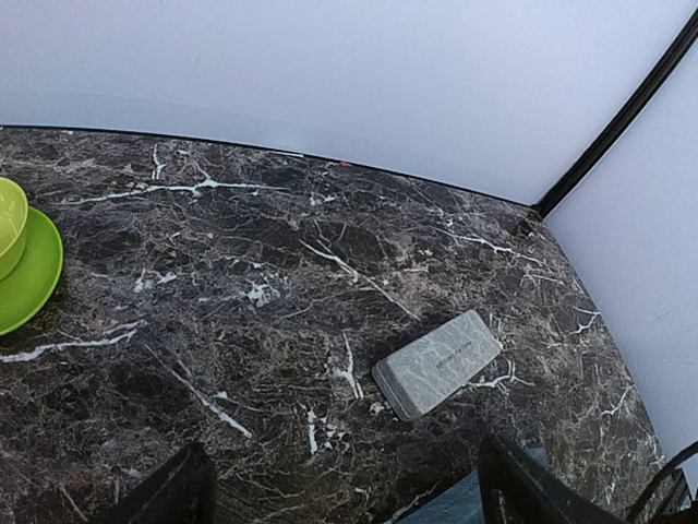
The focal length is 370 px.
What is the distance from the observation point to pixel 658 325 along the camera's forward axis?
590 millimetres

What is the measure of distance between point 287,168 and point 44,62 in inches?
14.76

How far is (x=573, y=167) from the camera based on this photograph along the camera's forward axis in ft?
2.553

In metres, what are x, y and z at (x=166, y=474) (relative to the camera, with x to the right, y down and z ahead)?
(-0.040, 0.049, 0.071)

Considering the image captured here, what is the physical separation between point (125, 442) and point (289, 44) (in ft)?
1.534

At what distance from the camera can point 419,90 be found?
0.526m

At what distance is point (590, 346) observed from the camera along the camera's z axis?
56.8cm

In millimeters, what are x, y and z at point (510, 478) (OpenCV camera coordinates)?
(41, 51, 72)

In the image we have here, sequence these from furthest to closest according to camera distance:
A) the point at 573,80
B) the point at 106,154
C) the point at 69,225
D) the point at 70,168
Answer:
the point at 573,80
the point at 106,154
the point at 70,168
the point at 69,225

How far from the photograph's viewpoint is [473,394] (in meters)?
0.395

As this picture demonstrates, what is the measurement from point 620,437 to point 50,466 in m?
0.737

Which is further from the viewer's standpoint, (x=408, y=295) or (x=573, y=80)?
(x=573, y=80)

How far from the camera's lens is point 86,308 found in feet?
0.907

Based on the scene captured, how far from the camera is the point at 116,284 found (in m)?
0.304

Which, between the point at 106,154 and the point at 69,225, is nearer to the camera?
the point at 69,225

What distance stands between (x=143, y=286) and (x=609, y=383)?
0.720 meters

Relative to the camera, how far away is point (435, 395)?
1.085 ft

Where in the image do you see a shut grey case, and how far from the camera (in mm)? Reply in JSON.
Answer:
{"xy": [437, 365], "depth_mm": 355}
